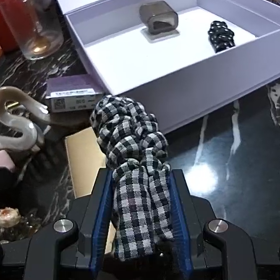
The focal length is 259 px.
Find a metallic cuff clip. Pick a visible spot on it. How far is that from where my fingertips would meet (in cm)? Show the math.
Where the fingertips would meet: pixel (143, 178), depth: about 12.9 cm
Metallic cuff clip: pixel (158, 16), depth: about 33.0 cm
Forward = object depth - fingertip depth = 33.0 - 12.9 = 20.1 cm
Right of the fingertips: about 2.2 cm
Down from the fingertips: about -15.9 cm
Distance = sqrt(forward^2 + right^2 + down^2) = sqrt(20.1^2 + 2.2^2 + (-15.9)^2) = 25.7 cm
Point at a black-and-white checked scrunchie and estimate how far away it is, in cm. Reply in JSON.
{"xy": [133, 144], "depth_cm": 12.5}
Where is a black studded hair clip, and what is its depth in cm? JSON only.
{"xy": [221, 35], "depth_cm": 28.2}
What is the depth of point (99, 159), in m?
0.168
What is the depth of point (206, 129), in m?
0.221
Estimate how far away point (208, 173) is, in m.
0.188
